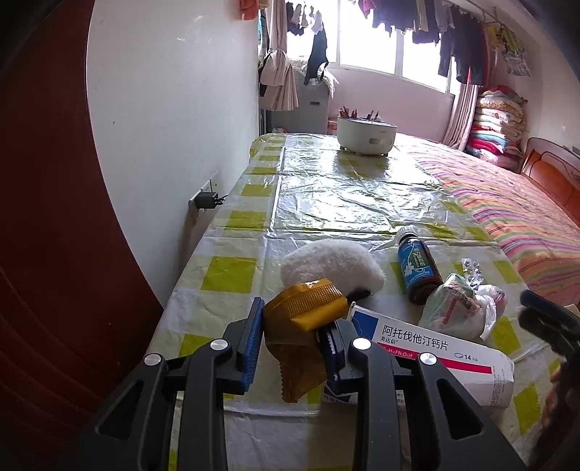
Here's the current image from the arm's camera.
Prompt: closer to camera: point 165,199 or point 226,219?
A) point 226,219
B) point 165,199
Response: A

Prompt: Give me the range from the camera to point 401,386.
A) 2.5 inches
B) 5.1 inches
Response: A

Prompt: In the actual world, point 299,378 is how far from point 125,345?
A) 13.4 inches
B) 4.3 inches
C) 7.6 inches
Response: C

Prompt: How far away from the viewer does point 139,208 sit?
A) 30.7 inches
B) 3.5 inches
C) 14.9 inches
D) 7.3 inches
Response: C

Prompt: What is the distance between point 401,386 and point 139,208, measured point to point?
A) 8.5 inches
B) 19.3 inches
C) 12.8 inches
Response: B

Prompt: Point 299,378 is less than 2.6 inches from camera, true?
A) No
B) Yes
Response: A

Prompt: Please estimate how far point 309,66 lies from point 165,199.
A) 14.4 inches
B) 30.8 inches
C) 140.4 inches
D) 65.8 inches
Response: D

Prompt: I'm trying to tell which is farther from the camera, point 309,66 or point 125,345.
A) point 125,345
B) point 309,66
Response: B

